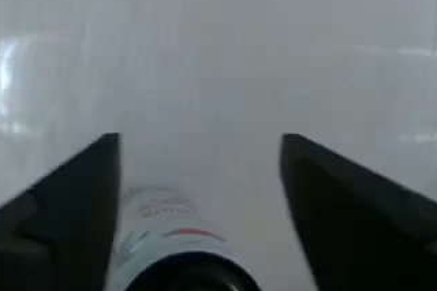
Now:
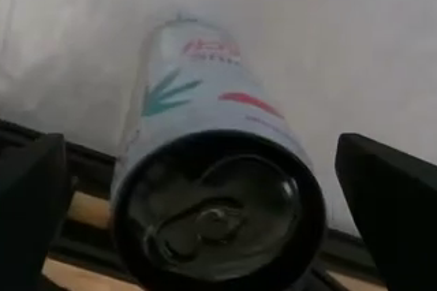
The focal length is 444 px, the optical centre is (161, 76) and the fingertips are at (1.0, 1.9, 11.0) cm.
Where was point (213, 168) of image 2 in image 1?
[176, 286]
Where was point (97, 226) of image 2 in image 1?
out of view
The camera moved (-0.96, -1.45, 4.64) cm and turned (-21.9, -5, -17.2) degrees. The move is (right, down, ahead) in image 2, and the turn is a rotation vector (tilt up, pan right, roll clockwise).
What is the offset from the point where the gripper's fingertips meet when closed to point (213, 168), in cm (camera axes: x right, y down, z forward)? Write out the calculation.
Same point in image 1: (176, 286)
Lens distortion: small
With the camera's turn undone = (176, 286) rotated by (21.9, 5, 17.2) degrees = (179, 106)
Parallax in y = 106 - 168 = -62 px
Pixels from centre = 106 - 76 = 30 px
Depth = (focal length * move down - pixels from centre * move ahead) / parallax = (444 * (-1.45) - 30 * 4.64) / (-62) = (-643.8 - 139.2) / (-62) = -783 / (-62) = 12.6 cm
Right of the camera = (x - centre x) * depth / focal length = (213 - 161) * 12.6 / 444 = 1.5 cm
Down from the camera = (y - centre y) * depth / focal length = (168 - 76) * 12.6 / 444 = 2.6 cm
Offset = (right, down, depth) - fingertips = (1.5, 2.6, 12.6) - (1.0, 1.9, 11.0) = (0.5, 0.7, 1.6) cm
Between the fingers? maybe
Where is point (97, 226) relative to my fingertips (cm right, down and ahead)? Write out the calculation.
Same point in image 1: out of view, so can't triangulate
Depth ≈ 27.2 cm
Right of the camera = (x - centre x) * depth / focal length = (97 - 161) * 27.2 / 444 = -3.9 cm
Down from the camera = (y - centre y) * depth / focal length = (226 - 76) * 27.2 / 444 = 9.2 cm
Offset = (right, down, depth) - fingertips = (-3.9, 9.2, 27.2) - (1.0, 1.9, 11.0) = (-4.9, 7.3, 16.2) cm
Between the fingers? no
